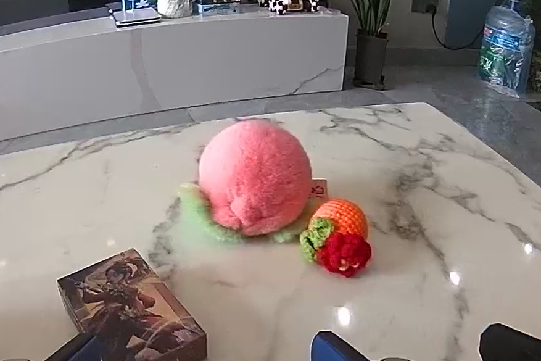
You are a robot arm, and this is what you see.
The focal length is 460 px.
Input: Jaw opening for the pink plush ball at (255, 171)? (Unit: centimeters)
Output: 7.5cm
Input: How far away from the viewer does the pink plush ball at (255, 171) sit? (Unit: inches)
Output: 11.9in
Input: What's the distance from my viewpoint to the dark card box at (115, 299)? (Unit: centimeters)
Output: 26.1cm
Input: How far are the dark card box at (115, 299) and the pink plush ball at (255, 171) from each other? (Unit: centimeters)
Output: 12.3cm
